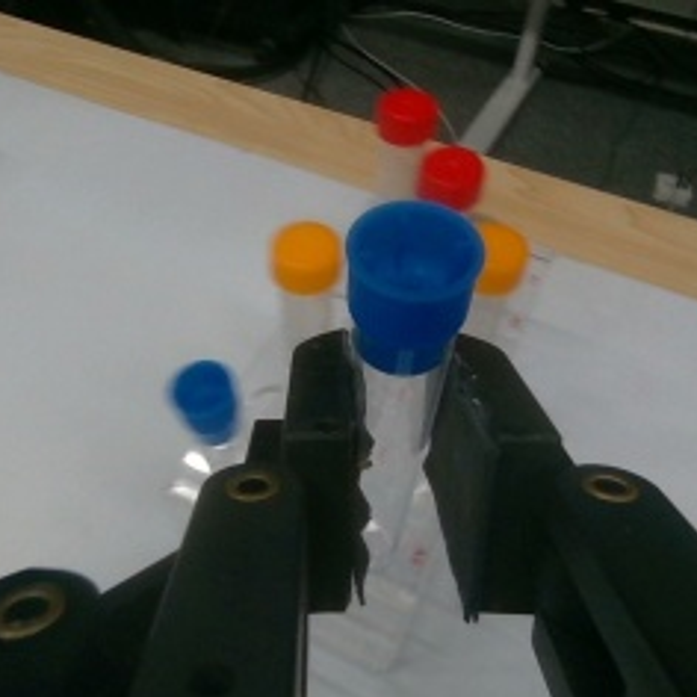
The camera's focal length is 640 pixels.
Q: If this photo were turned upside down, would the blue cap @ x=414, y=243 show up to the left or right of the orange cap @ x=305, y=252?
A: left
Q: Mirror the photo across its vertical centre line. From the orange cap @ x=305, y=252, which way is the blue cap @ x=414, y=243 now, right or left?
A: left
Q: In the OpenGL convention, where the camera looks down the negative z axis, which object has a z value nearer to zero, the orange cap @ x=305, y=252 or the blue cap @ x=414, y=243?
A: the blue cap
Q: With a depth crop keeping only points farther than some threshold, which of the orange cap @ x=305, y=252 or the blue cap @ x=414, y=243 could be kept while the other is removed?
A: the orange cap
